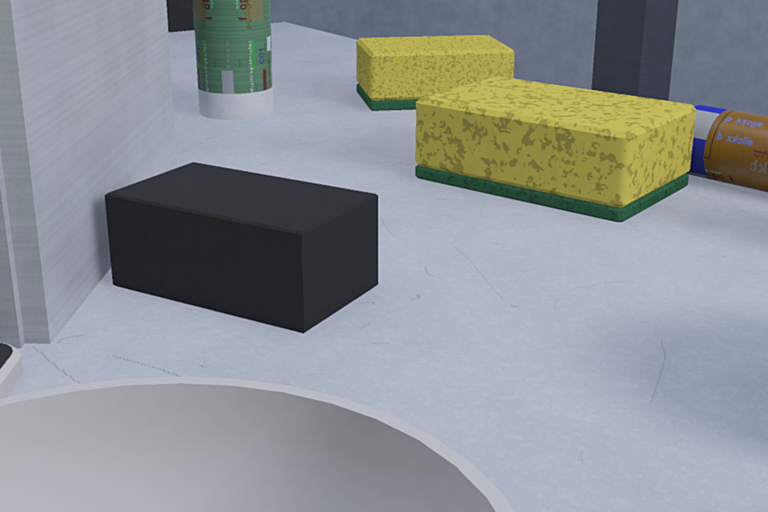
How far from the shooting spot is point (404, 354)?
324mm

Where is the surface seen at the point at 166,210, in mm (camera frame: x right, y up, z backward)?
(-71, 15, -350)

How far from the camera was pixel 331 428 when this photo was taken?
210 millimetres

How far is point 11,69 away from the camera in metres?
0.300

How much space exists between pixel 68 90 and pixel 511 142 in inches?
7.75

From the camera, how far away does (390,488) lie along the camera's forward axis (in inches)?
7.92

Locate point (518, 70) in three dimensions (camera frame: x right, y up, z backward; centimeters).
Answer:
(45.0, 62.3, -359.3)

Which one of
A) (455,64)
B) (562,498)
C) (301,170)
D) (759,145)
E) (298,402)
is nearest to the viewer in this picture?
(298,402)

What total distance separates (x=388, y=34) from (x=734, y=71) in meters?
1.159

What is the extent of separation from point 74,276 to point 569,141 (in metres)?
0.209

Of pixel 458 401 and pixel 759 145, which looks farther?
pixel 759 145

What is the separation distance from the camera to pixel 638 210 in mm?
450

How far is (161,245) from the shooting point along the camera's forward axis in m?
0.356

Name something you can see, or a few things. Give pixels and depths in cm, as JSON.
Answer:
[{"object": "sponge", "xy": [555, 146], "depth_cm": 44.8}, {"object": "battery", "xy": [730, 147], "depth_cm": 47.5}]

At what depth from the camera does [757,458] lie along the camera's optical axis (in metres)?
0.269

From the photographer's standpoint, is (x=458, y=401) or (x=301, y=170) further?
(x=301, y=170)

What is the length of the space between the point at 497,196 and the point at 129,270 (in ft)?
0.583

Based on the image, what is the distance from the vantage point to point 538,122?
0.451m
